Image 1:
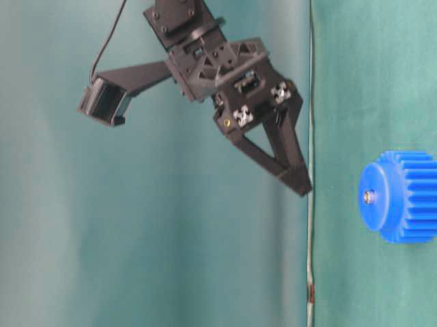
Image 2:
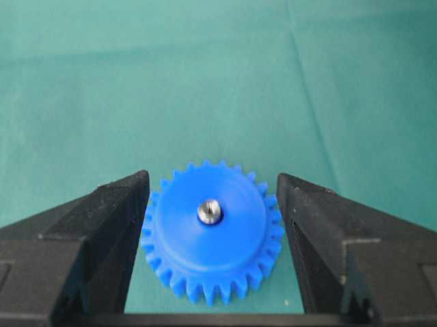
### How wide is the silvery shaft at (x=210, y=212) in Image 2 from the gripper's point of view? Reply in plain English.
Roughly 1.2 cm.

